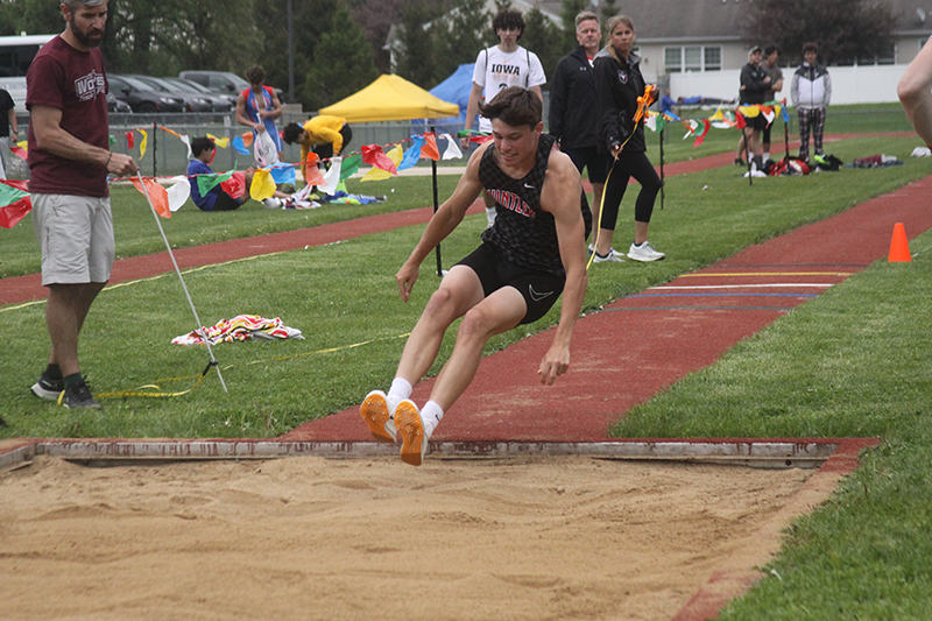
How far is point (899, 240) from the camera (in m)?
18.909
